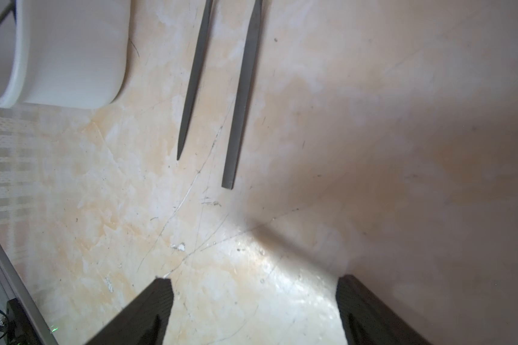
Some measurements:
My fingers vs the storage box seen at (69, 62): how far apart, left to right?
119 millimetres to the left

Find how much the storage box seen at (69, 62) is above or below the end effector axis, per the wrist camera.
92 millimetres up

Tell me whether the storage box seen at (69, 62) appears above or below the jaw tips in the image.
above

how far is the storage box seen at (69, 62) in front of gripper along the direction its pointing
roughly 85 millimetres

